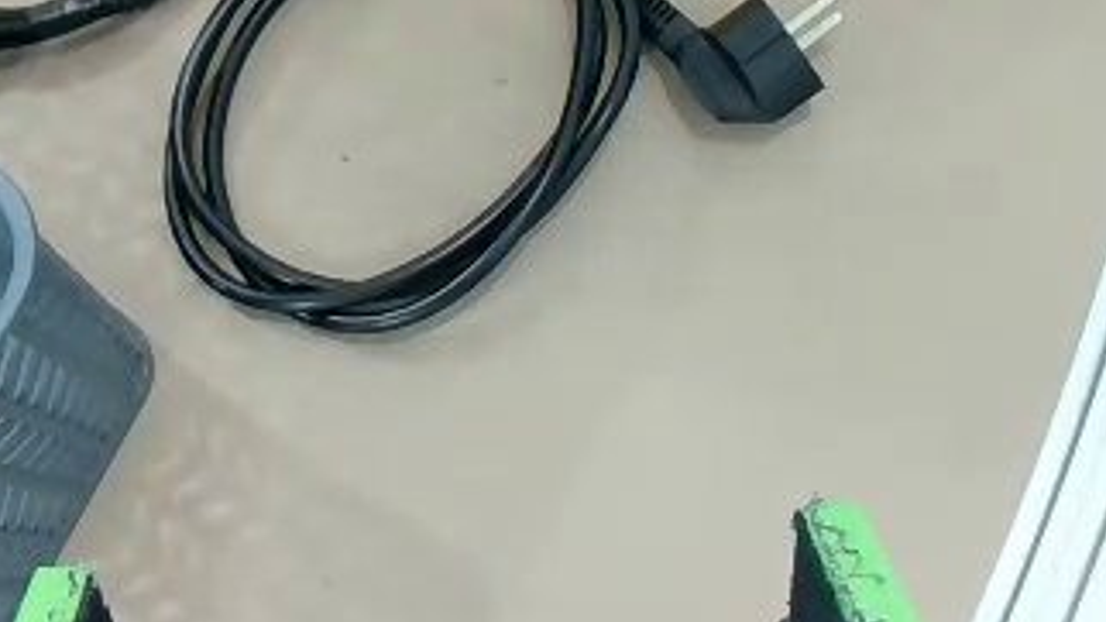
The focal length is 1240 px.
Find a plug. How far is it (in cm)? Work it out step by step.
Pixel: (743, 63)
Endpoints: (735, 122), (740, 5)
Size in pixels = √((740 - 735)² + (122 - 5)²) = 117 px
Actual size ≈ 3.6 cm
Distance = focal length · actual size / size in pixels = 1240 · 3.6 / 117 = 38.2 cm
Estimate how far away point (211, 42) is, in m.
0.399
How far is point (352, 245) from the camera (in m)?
0.389
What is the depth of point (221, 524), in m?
0.365
